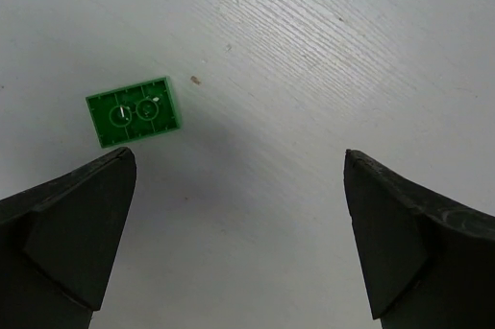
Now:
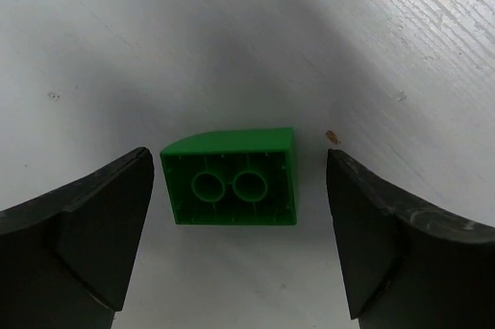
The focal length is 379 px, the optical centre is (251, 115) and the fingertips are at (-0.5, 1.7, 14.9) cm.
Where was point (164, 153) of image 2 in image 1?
[88, 98]
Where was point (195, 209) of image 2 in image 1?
[113, 134]
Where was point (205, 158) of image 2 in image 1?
[115, 94]
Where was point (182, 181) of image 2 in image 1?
[102, 116]
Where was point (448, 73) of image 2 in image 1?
[249, 29]
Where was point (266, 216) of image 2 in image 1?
[160, 127]
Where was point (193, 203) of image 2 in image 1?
[111, 130]
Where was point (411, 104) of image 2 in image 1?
[235, 50]
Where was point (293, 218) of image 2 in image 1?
[177, 124]
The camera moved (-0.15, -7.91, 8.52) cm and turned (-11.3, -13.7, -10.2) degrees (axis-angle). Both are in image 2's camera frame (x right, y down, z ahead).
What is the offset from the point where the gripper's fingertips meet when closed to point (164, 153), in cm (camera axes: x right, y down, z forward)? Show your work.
Same point in image 1: (88, 98)
Lens distortion: small
Without the rotation = (88, 98) rotated by (11.3, 13.7, 10.2) degrees = (195, 5)
Disparity in y = 5 - 153 = -148 px
Pixels from centre = 5 - 115 = -110 px
Depth = (focal length · move down - pixels from centre · move ahead) / disparity = (379 · (-7.91) - (-110) · 8.52) / (-148) = (-2997.89 - (-937.2)) / (-148) = -2060.69 / (-148) = 13.9 cm
Right of the camera = (x - centre x) · depth / focal length = (164 - 251) · 13.9 / 379 = -3.2 cm
Down from the camera = (y - centre y) · depth / focal length = (153 - 115) · 13.9 / 379 = 1.4 cm
Offset = (right, down, depth) - fingertips = (-3.2, 1.4, 13.9) - (-0.5, 1.7, 14.9) = (-2.7, -0.3, -1.0) cm
Is that point where the fingertips would close? maybe
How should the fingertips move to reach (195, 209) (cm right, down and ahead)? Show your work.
Same point in image 1: (113, 134)
Lens distortion: small
Without the rotation = (113, 134) rotated by (11.3, 13.7, 10.2) degrees = (213, 44)
Disparity in y = 44 - 209 = -165 px
Pixels from centre = 44 - 115 = -71 px
Depth = (focal length · move down - pixels from centre · move ahead) / disparity = (379 · (-7.91) - (-71) · 8.52) / (-165) = (-2997.89 - (-604.92)) / (-165) = -2392.97 / (-165) = 14.5 cm
Right of the camera = (x - centre x) · depth / focal length = (195 - 251) · 14.5 / 379 = -2.1 cm
Down from the camera = (y - centre y) · depth / focal length = (209 - 115) · 14.5 / 379 = 3.6 cm
Offset = (right, down, depth) - fingertips = (-2.1, 3.6, 14.5) - (-0.5, 1.7, 14.9) = (-1.6, 1.9, -0.4) cm
Is that point where the fingertips would close? yes
